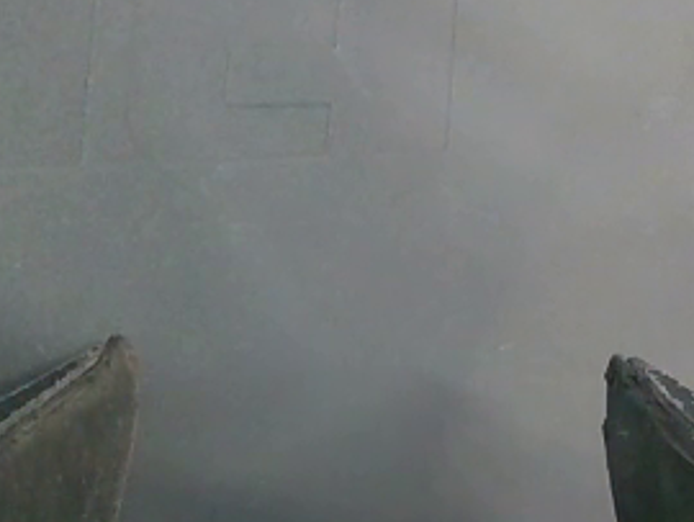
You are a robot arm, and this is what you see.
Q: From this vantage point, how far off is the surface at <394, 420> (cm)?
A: around 18.3cm
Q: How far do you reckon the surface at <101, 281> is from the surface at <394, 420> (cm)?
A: around 6.0cm
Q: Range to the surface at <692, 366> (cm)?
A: around 22.7cm
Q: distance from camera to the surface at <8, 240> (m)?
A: around 0.147m
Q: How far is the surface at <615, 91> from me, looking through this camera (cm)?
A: around 21.2cm
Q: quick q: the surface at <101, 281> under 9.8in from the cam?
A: yes
